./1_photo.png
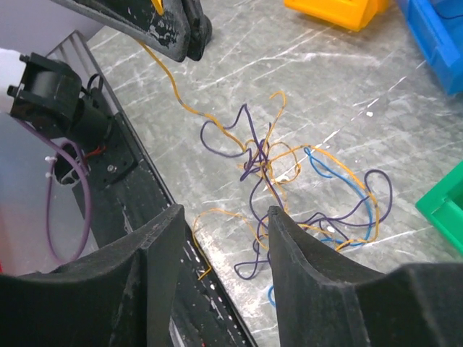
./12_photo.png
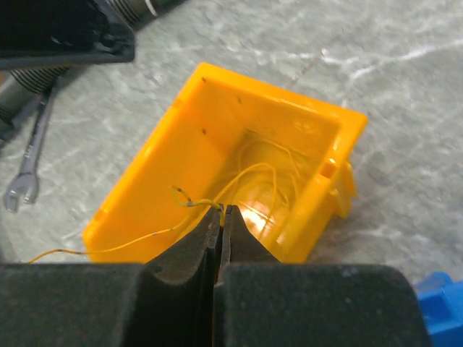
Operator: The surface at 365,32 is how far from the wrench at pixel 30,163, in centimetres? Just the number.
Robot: 39.2
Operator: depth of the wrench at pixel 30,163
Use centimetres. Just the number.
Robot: 38.1
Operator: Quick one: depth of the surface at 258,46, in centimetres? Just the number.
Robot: 30.8
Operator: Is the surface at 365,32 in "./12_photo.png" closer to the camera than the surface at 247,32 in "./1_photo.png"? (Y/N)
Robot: Y
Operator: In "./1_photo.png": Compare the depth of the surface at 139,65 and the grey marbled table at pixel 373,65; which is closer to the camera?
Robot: grey marbled table at pixel 373,65
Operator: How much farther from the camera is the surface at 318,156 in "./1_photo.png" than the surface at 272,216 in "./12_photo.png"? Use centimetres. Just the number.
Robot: 13.0
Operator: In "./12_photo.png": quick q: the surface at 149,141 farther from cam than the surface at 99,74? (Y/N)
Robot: N
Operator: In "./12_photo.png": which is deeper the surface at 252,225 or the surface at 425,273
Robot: surface at 252,225
